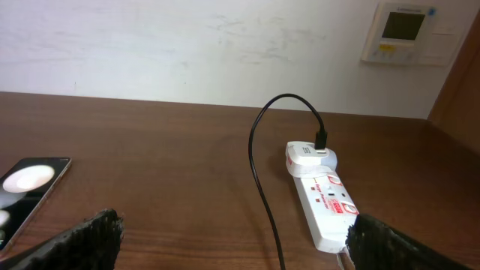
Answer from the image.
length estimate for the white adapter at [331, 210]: 15 cm.
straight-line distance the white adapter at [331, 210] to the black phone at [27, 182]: 40 cm.
